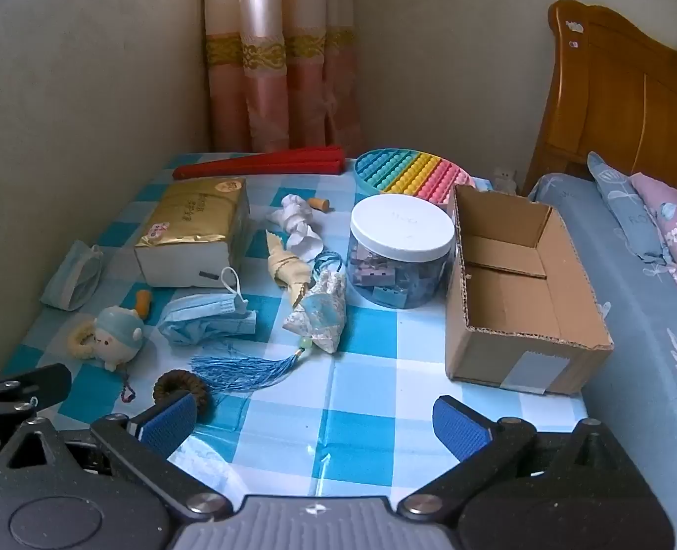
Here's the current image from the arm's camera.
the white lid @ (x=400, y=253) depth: 0.302 m
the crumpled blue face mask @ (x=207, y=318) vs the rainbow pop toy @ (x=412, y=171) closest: the crumpled blue face mask
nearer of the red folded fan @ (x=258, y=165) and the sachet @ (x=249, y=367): the sachet
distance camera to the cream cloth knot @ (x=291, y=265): 0.345 m
